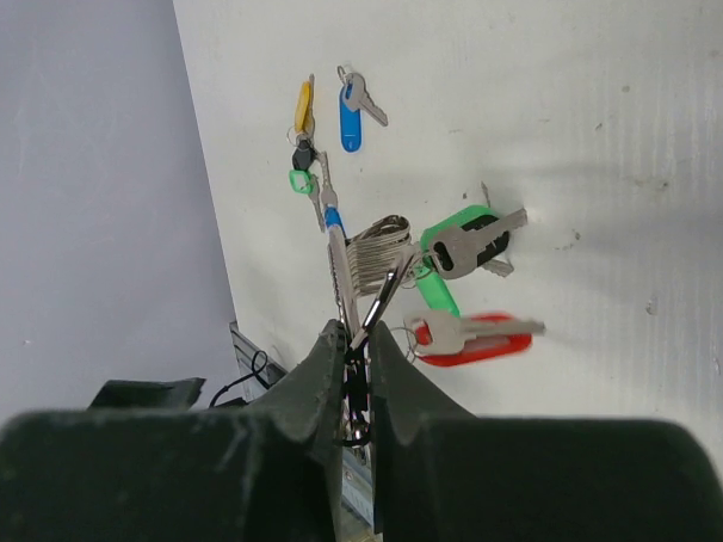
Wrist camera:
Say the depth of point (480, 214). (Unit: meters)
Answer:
approx. 0.239 meters
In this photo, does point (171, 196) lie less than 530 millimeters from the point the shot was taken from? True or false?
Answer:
false
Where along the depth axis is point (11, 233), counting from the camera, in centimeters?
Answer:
approx. 68.3 centimeters
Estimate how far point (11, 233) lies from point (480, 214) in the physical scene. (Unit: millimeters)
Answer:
approx. 731 millimeters
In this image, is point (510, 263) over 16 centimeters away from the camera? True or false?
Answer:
true
